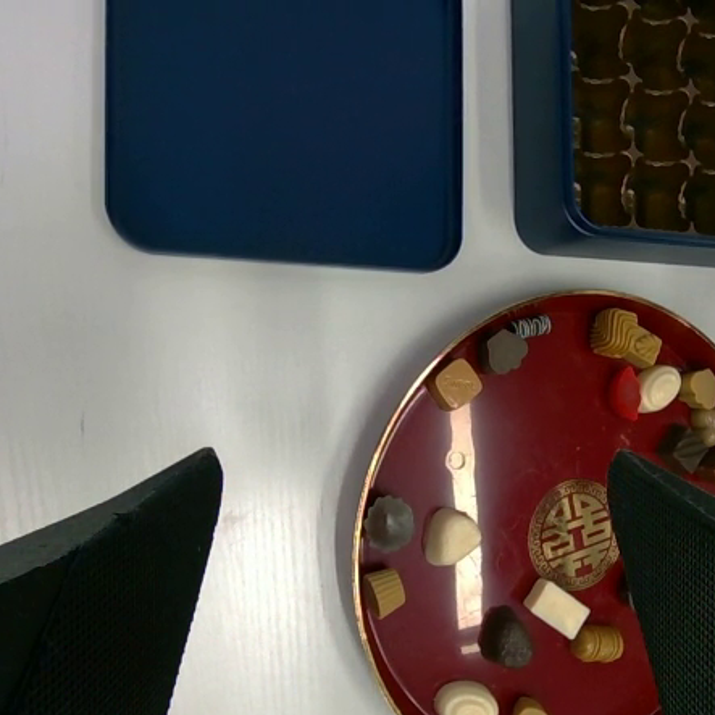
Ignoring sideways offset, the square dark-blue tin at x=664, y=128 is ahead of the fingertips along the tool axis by 27.5 cm.
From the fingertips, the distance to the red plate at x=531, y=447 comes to 24.7 cm.
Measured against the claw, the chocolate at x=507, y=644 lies right.
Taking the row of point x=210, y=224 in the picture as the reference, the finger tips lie below it.
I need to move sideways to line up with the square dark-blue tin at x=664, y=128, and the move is 14.6 cm to the right.
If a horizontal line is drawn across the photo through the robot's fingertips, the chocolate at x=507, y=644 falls below it.
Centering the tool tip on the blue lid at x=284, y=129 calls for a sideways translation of 7.2 cm to the left.
